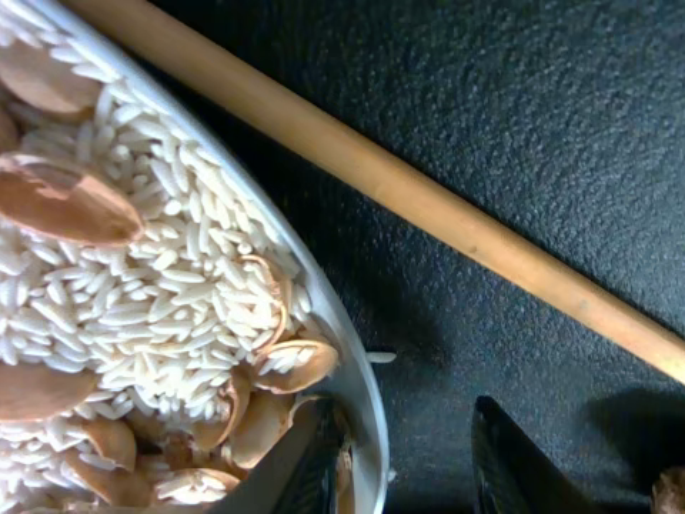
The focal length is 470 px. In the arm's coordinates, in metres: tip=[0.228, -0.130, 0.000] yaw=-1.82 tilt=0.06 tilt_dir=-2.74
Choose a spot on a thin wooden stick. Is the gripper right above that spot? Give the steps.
Thin wooden stick: at (140, 27)
Spot straight below the gripper: (404, 390)
Gap right in the image: about -0.036 m
Gap up in the image: about 0.073 m
Image right, in the arm's axes = (cos(yaw), sin(yaw)) = (cos(-1.82), sin(-1.82)) = (-0.247, -0.969)
Image up, in the arm's axes = (-sin(yaw), cos(yaw)) = (0.969, -0.247)
Move = gap right * image right + gap up * image up = -0.036 * (-0.247, -0.969) + 0.073 * (0.969, -0.247) = (0.080, 0.017) m
New position = tip + move = (0.228, -0.130) + (0.080, 0.017) = (0.308, -0.113) m
Distance to move = sqrt(0.080^2 + 0.017^2) = 0.082 m
Lined up (within 0.02 m)? 0.082 >= 0.02, so no
